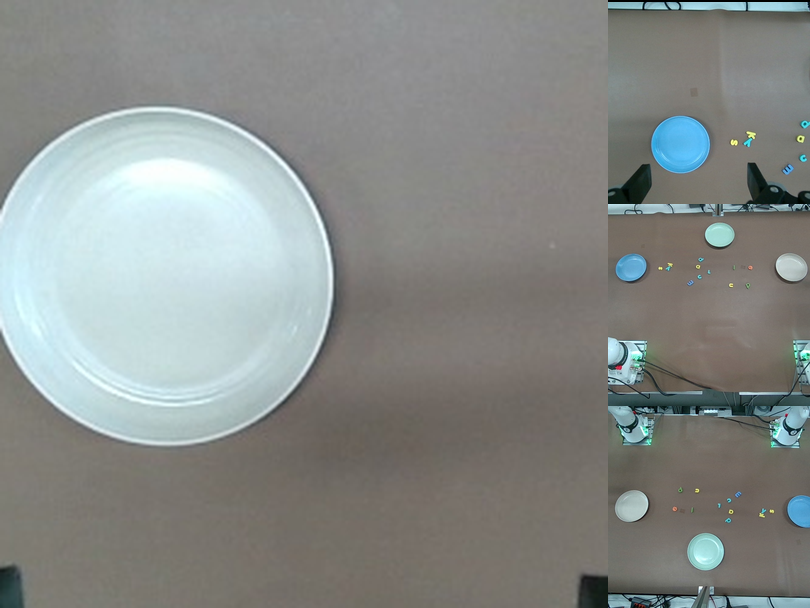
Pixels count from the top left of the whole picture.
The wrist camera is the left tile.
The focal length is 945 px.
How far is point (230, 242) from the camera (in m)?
0.560
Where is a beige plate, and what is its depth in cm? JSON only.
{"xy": [164, 278], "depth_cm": 56.3}
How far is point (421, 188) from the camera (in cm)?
55.8
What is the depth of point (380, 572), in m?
0.592
